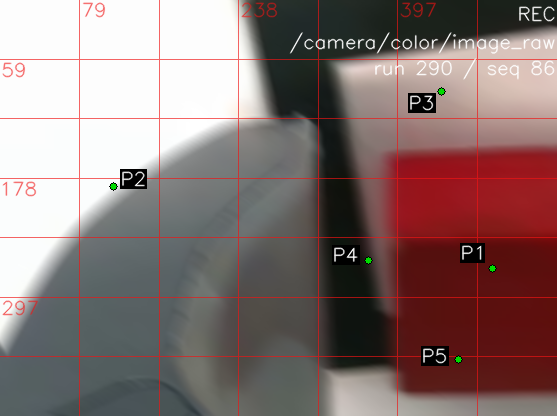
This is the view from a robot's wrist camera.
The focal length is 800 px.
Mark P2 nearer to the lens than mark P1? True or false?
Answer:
False.
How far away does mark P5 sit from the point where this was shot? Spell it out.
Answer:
Seventeen centimetres.
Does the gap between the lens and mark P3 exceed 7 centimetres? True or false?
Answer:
True.
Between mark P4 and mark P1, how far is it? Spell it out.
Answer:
Five centimetres.
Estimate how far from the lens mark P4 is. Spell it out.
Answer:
Twenty centimetres.
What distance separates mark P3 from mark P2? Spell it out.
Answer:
Eight centimetres.
